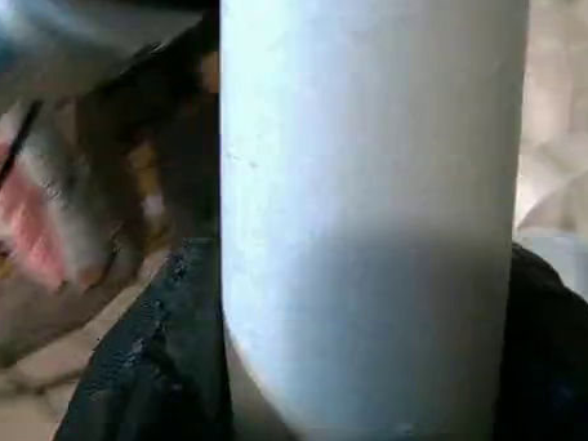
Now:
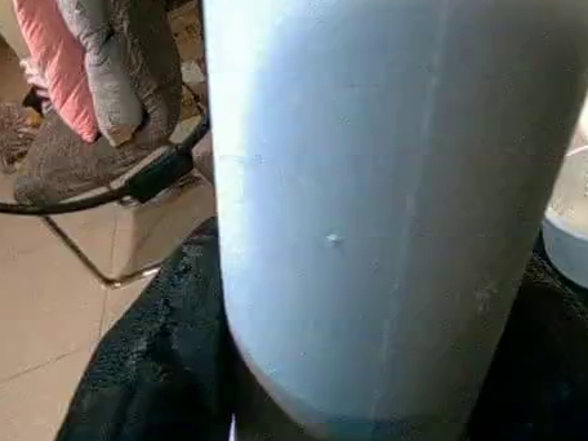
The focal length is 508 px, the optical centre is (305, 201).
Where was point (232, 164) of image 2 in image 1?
moved
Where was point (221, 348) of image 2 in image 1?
on the gripper
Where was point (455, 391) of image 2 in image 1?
on the gripper
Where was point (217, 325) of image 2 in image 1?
on the gripper
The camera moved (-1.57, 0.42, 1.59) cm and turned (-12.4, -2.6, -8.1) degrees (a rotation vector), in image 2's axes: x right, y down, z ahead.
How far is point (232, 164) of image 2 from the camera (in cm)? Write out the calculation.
In image 1: it moved, so can't triangulate
Depth ≈ 6.5 cm
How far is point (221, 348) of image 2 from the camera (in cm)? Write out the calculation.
In image 1: it moves with the camera, so can't triangulate
Depth ≈ 7.5 cm
